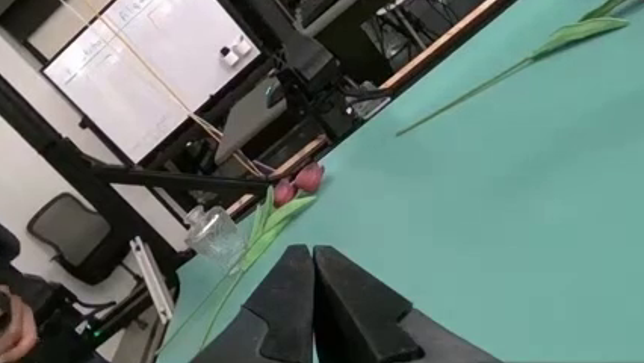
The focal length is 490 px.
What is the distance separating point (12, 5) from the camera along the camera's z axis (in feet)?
10.700

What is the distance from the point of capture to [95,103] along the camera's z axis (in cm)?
338.3

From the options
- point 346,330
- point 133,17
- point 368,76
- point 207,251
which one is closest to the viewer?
point 346,330

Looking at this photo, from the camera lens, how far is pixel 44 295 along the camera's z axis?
0.826 m

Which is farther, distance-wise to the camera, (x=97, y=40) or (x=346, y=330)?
(x=97, y=40)

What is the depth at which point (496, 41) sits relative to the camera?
0.681 metres

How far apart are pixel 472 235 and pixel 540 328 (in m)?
0.116

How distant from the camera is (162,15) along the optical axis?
3.270 metres

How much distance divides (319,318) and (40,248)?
3.836 m

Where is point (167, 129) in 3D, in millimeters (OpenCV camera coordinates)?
(-1138, -382, 3494)

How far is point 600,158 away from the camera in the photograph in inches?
14.79

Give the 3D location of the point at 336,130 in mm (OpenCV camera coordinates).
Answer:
(20, -79, 775)

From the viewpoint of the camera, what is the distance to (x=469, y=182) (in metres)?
0.464

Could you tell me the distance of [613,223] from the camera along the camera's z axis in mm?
323

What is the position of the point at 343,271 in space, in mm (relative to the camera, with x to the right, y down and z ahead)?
(4, 16, 89)

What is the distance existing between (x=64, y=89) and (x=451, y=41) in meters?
3.293

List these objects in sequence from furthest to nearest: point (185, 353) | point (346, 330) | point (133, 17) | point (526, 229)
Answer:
1. point (133, 17)
2. point (185, 353)
3. point (526, 229)
4. point (346, 330)

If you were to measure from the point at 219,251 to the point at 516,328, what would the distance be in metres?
0.465

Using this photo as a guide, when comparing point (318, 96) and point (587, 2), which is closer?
point (587, 2)

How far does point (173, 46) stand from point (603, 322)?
3.436m

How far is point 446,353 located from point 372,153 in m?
0.610

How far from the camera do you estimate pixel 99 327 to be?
2.868 feet

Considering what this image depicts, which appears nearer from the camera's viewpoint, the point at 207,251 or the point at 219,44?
the point at 207,251
